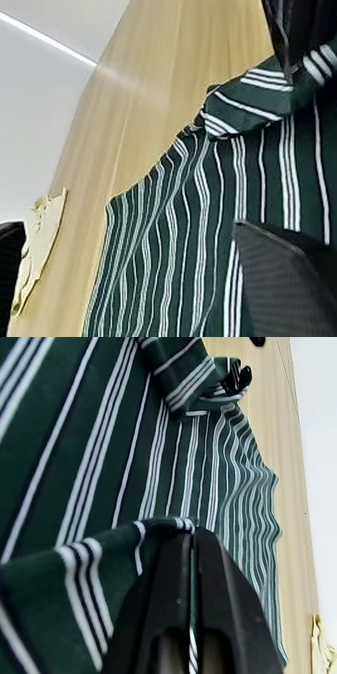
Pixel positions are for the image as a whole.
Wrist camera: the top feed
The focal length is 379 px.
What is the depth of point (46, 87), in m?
0.914
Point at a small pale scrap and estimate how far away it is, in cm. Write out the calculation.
Position in the image: (39, 238)
Endpoints: (24, 308), (49, 196)
Apparent size = sqrt((49 - 24)**2 + (308 - 196)**2) = 115 px
Physical size ~ 22.2 cm
Depth = focal length * physical size / apparent size = 379 * 22.2 / 115 = 73.2 cm
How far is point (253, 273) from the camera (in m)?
0.095
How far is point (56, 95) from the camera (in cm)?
92.1
